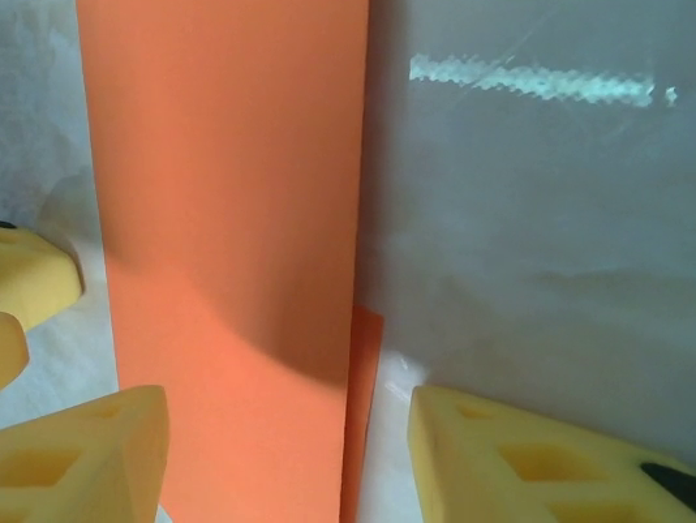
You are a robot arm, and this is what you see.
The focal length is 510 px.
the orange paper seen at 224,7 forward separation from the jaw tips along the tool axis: 39 mm
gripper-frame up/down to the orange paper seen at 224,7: up 66 mm
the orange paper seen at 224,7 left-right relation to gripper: left
